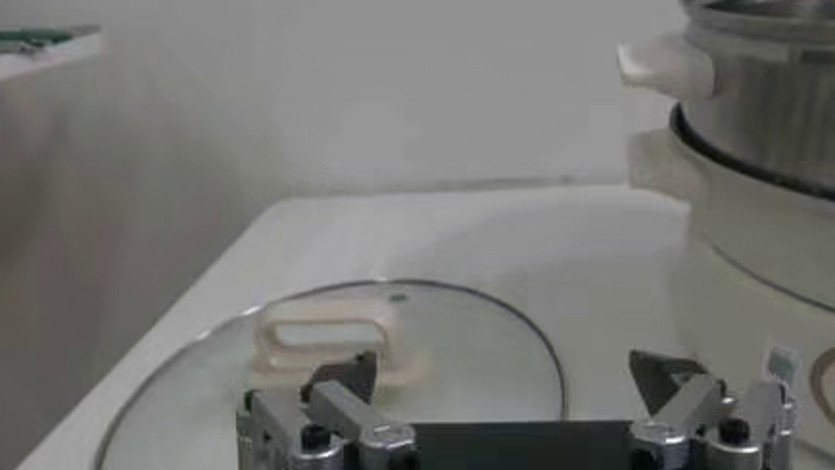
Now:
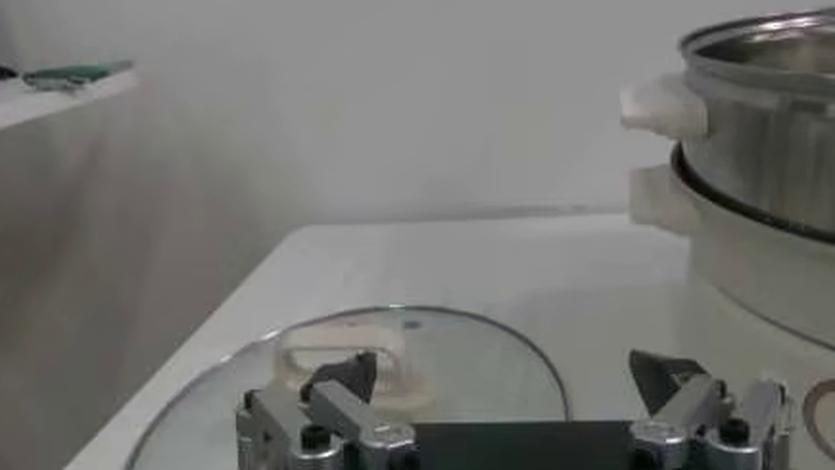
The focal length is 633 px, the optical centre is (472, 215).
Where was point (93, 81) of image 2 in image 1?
[54, 44]
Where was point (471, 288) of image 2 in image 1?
[458, 260]
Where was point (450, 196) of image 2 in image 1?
[434, 167]
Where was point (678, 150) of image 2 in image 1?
[677, 112]
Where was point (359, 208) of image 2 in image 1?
[341, 180]
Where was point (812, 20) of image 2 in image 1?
out of view
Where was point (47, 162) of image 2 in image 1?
[10, 134]
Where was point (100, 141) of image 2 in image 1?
[67, 111]
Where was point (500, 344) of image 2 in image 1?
[490, 316]
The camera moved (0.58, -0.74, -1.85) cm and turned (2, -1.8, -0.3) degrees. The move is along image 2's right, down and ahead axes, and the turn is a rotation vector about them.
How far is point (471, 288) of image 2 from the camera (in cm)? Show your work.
Same point in image 1: (458, 260)
Lens distortion: small
With the camera's turn undone = (458, 260) rotated by (-2, 1.8, 0.3) degrees = (478, 282)
Disparity in x = 478 - 471 = 7 px, too small to triangulate
Depth by eye: about 57.4 cm
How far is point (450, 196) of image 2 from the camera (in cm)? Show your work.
Same point in image 1: (434, 167)
Lens distortion: small
With the camera's turn undone = (434, 167) rotated by (-2, 1.8, 0.3) degrees = (454, 189)
Disparity in y = 189 - 196 = -7 px, too small to triangulate
Depth by eye: about 72.8 cm
